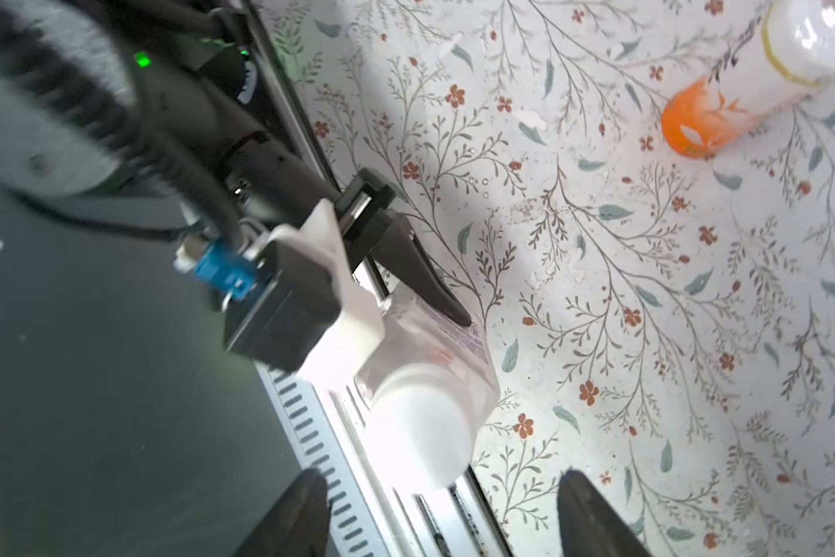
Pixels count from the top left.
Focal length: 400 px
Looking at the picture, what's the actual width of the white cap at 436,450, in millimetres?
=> Around 47 mm
